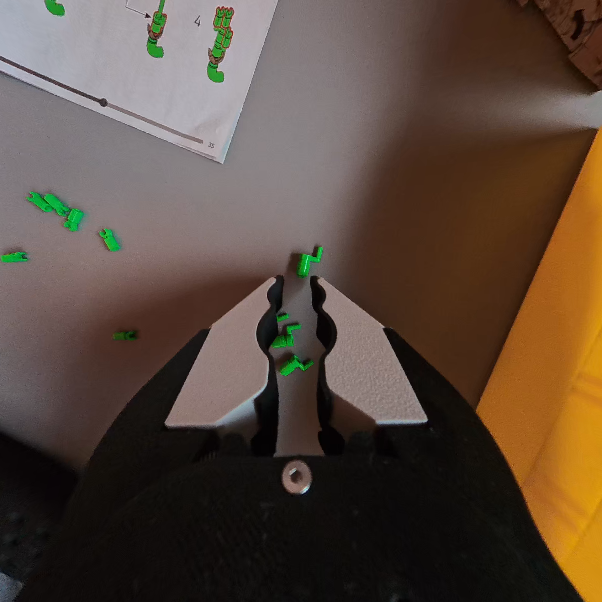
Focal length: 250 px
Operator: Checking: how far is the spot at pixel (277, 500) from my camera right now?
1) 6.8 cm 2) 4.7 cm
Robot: 2
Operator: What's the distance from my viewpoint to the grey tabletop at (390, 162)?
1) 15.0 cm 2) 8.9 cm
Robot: 1
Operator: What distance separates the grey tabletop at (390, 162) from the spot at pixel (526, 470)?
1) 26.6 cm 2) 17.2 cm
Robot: 2
